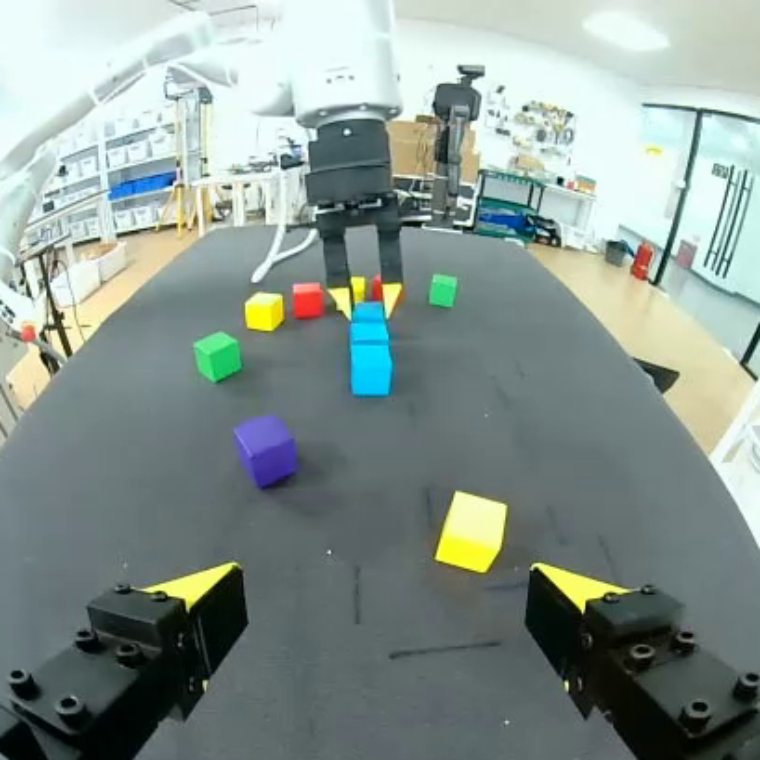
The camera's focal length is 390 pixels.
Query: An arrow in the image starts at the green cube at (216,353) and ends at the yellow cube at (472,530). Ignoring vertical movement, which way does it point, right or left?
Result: right
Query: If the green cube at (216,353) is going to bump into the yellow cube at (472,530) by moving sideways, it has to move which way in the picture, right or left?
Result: right
